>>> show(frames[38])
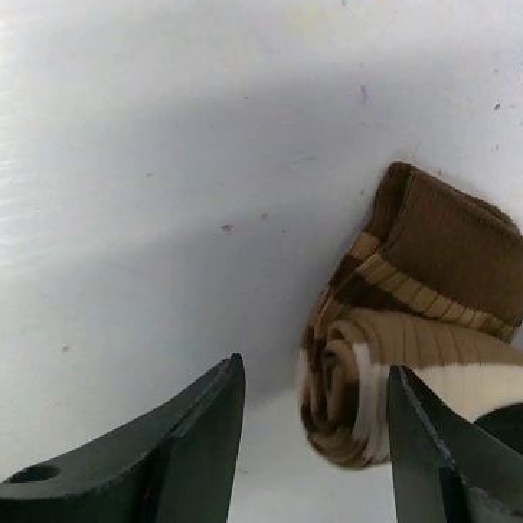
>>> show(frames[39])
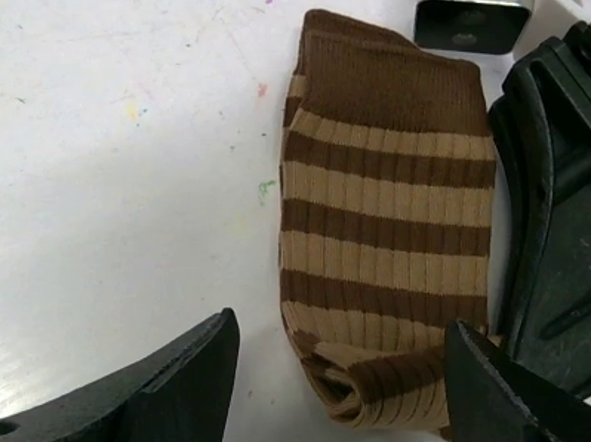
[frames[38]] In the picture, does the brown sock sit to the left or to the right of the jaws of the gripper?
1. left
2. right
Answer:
2.
